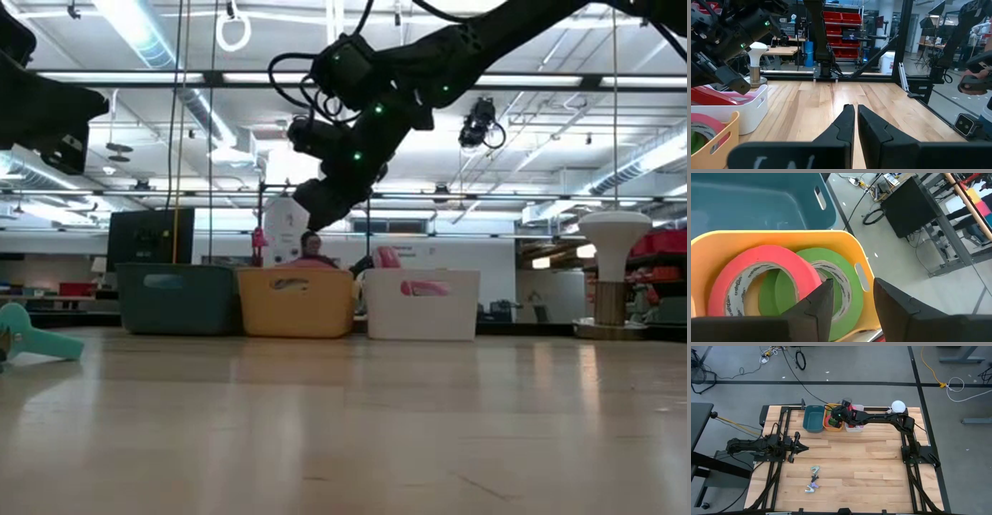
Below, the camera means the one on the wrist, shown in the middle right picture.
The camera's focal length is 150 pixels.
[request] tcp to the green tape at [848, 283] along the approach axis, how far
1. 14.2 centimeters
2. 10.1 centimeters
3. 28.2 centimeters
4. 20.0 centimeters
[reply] 2.
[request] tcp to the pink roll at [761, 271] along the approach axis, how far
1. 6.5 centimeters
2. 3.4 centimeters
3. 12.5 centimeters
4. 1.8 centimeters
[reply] 1.
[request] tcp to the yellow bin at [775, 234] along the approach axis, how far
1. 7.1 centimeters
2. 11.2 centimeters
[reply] 1.
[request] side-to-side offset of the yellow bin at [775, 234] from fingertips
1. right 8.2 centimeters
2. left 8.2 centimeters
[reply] 2.
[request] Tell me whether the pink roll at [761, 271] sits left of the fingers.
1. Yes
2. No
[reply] 1.
